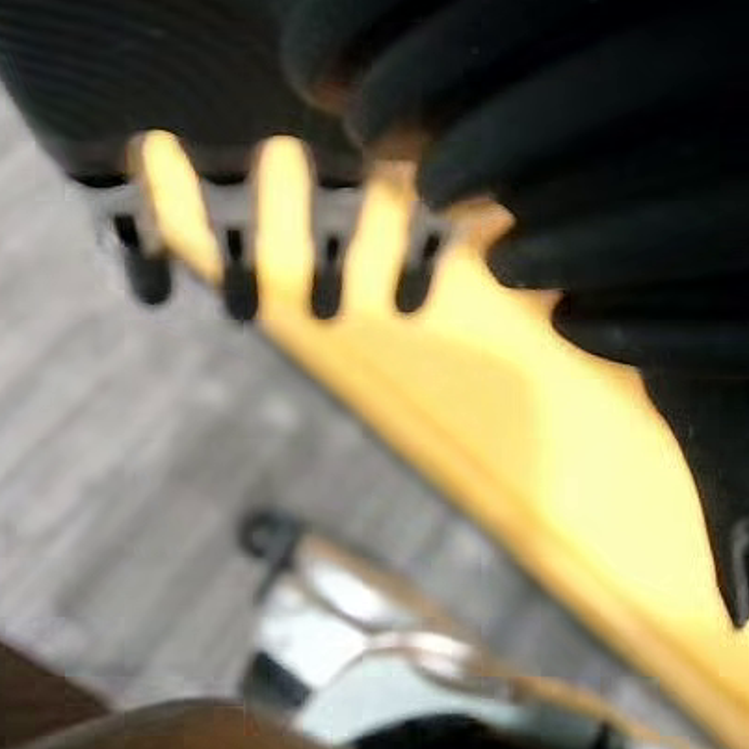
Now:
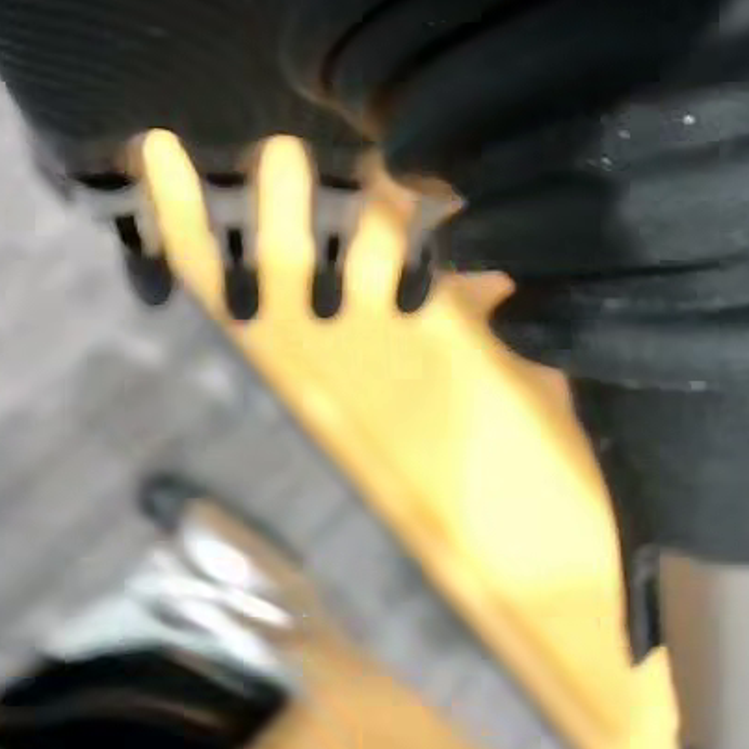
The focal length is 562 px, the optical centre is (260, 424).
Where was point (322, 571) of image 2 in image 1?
[434, 591]
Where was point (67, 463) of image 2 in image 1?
[167, 512]
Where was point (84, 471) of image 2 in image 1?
[184, 517]
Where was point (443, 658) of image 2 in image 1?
[580, 673]
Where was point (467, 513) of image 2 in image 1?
[595, 521]
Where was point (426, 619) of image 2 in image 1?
[551, 631]
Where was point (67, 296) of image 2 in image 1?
[146, 350]
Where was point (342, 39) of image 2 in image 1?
on the gripper
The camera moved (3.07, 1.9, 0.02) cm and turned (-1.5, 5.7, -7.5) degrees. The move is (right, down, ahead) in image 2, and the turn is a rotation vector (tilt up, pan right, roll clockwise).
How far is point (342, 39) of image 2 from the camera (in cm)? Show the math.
Match in image 1: it moves with the camera, so can't triangulate
Depth by eye ≈ 6.0 cm
